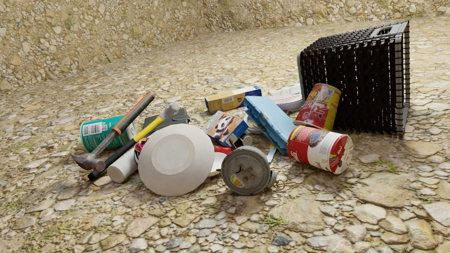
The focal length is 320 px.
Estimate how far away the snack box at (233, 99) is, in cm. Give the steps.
Edges: (206, 106), (261, 92)
Actual span ≈ 21.1 cm
Span in pixels = √((261 − 206)² + (106 − 92)²) = 57 px
Distance from the camera = focal length × actual span / span in pixels = 320 × 21.1 / 57 = 118.5 cm
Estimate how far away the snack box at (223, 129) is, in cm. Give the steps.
Edges: (213, 115), (241, 136)
Actual span ≈ 10.1 cm
Span in pixels = √((241 − 213)² + (136 − 115)²) = 35 px
Distance from the camera = focal length × actual span / span in pixels = 320 × 10.1 / 35 = 92.3 cm
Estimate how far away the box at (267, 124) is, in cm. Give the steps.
Edges: (243, 102), (287, 152)
Actual span ≈ 18.4 cm
Span in pixels = √((287 − 243)² + (152 − 102)²) = 67 px
Distance from the camera = focal length × actual span / span in pixels = 320 × 18.4 / 67 = 87.9 cm
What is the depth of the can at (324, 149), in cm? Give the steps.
Edges: (287, 143), (351, 156)
Actual span ≈ 14.8 cm
Span in pixels = √((351 − 287)² + (156 − 143)²) = 65 px
Distance from the camera = focal length × actual span / span in pixels = 320 × 14.8 / 65 = 72.9 cm
